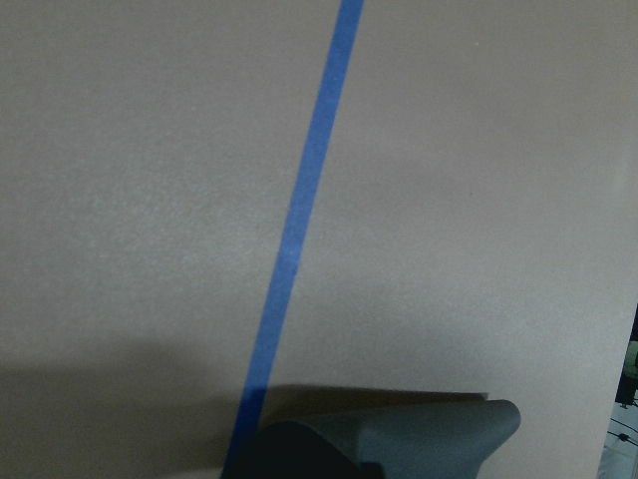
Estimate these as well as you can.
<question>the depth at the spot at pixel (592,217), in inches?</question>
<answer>13.8</answer>
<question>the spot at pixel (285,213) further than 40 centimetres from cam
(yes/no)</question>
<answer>no</answer>
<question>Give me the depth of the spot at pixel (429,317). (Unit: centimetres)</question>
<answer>23.9</answer>
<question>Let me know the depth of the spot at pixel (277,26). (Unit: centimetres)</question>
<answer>15.9</answer>
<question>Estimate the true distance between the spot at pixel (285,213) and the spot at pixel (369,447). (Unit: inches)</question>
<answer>3.8</answer>
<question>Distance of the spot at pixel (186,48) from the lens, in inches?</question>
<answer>5.5</answer>
